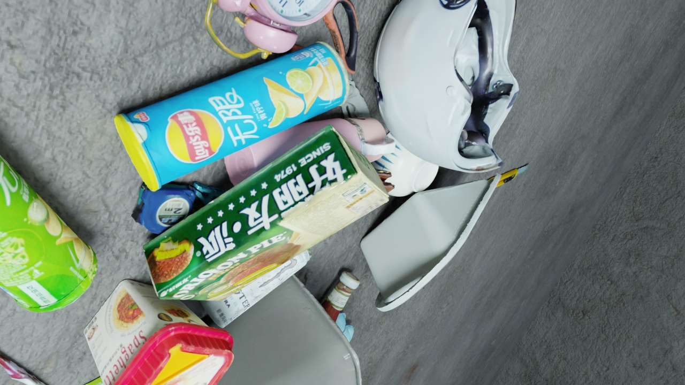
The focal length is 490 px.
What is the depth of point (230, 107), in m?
0.429
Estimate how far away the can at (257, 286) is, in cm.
63.4
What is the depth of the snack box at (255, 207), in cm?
51.6
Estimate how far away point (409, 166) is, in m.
0.722
